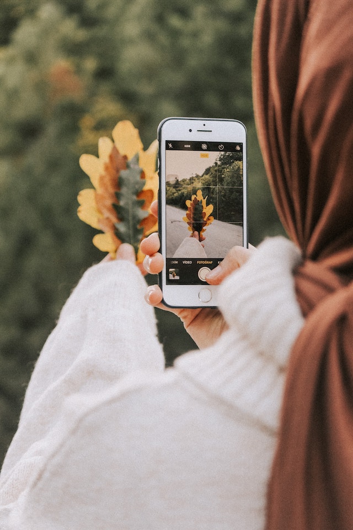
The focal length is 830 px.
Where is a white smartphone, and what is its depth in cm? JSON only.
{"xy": [199, 203], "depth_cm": 63.0}
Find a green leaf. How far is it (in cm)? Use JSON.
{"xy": [130, 204], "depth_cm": 64.7}
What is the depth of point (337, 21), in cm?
42.2
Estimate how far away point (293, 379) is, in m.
0.416
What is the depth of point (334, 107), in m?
0.420
